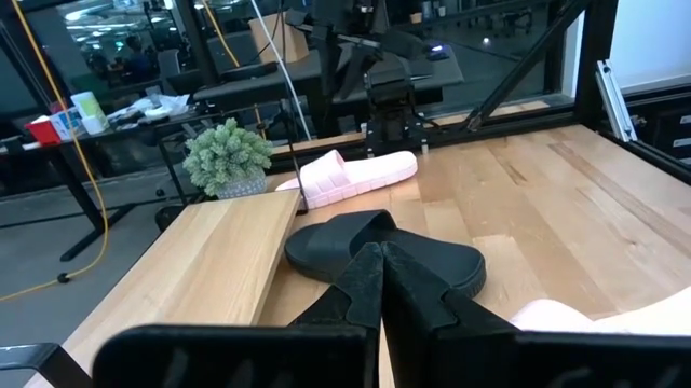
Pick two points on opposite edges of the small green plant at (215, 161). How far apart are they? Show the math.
Physical size ~ 13.7 cm
Opposite edges: (190, 174), (263, 139)
Apparent size = sqrt((263 - 190)**2 + (174 - 139)**2) = 81 px
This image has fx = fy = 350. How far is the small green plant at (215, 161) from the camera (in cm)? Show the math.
Depth = focal length * physical size / apparent size = 350 * 13.7 / 81 = 59.2 cm
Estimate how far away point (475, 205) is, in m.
0.50
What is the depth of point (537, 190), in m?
0.50
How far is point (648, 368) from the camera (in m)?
0.04
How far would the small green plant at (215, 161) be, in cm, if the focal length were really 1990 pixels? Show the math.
Depth = focal length * physical size / apparent size = 1990 * 13.7 / 81 = 336.6 cm
